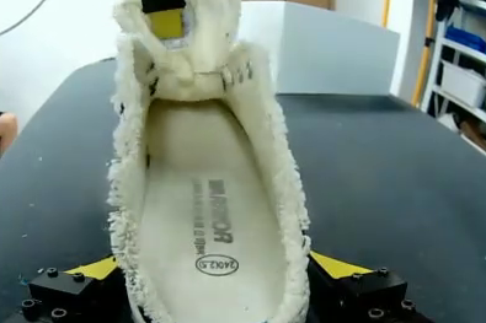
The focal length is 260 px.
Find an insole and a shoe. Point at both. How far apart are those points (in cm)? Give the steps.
Insole: at (212, 254), depth ≈ 10.5 cm
Shoe: at (209, 221), depth ≈ 12.0 cm
Offset across the image ≈ 1.1 cm
Depth offset = 12.0 - 10.5 = 1.5 cm
Total distance = √(offset across the image² + depth offset²) = √(1.1² + 1.5²) = 1.9 cm
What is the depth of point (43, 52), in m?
1.194
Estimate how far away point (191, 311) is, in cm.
8.1
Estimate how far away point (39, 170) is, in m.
0.191
